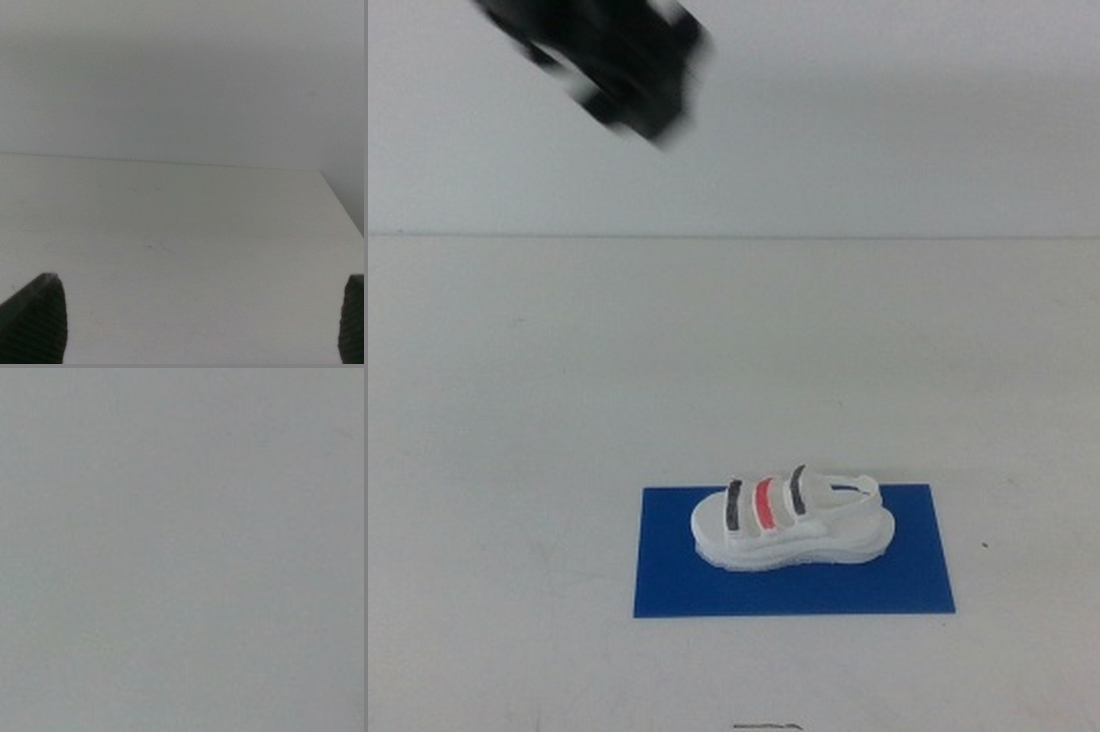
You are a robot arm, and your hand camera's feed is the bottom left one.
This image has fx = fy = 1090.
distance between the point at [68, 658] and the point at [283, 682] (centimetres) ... 8.5
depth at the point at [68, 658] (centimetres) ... 43.6
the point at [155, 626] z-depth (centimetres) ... 43.3
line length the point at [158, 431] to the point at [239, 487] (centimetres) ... 4.2
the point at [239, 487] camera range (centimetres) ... 44.2
